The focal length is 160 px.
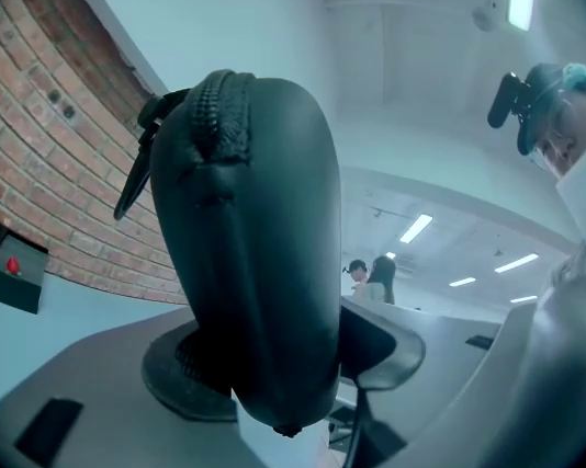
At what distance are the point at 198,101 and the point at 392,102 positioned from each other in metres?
2.286

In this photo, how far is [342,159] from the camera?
1.308 meters

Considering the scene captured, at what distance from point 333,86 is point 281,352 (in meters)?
2.003

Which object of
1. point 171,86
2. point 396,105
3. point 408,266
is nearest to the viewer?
point 171,86

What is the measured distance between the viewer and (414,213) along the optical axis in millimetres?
2367

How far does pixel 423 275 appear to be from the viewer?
3571 millimetres

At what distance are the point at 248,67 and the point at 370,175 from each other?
114.8cm

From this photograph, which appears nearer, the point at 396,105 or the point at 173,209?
the point at 173,209

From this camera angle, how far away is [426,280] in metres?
3.511

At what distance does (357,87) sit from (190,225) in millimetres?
2258

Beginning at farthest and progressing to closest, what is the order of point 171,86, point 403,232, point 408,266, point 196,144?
point 408,266, point 403,232, point 171,86, point 196,144

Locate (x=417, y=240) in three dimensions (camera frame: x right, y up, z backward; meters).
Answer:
(2.487, -0.180, -2.903)

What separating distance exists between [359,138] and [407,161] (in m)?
0.498

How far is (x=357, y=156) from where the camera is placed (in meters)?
1.278

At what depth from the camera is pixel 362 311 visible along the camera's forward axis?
0.270 ft

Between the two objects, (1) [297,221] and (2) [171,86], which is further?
(2) [171,86]

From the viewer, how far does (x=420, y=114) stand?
3.973 ft

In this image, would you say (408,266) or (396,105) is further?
(408,266)

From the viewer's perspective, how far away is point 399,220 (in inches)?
104.47

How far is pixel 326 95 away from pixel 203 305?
1.799 meters

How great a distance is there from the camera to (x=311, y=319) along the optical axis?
6.9 cm

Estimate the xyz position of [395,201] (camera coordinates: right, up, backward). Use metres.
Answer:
(1.621, 0.490, -2.349)

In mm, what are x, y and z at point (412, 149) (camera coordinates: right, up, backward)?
(1019, 691, -1125)
